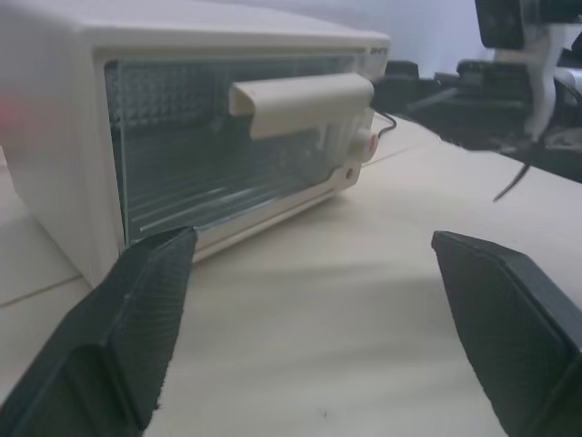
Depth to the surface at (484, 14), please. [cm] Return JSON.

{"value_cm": 23.4}

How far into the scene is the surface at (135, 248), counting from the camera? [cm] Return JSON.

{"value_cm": 7.9}

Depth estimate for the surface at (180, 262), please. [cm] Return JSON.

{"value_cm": 8.9}

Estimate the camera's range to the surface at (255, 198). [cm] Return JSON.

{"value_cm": 34.8}

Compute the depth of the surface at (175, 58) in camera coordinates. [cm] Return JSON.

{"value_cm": 20.5}

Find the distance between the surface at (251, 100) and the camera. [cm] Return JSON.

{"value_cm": 21.2}

